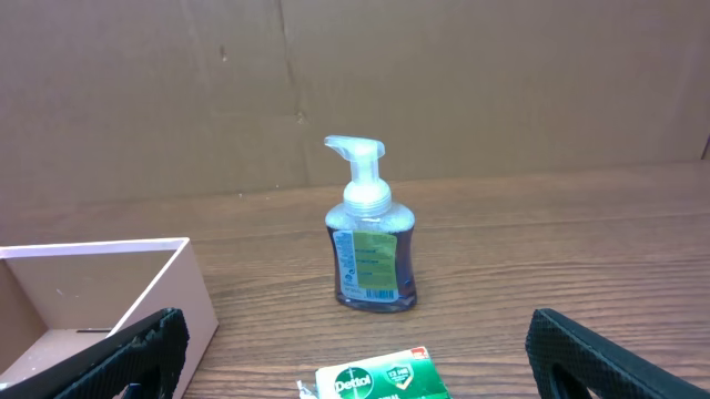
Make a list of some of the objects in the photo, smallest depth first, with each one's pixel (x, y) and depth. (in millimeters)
green Dettol soap box: [412, 374]; 262 mm
soap dispenser bottle: [369, 233]; 313 mm
white open box: [58, 300]; 350 mm

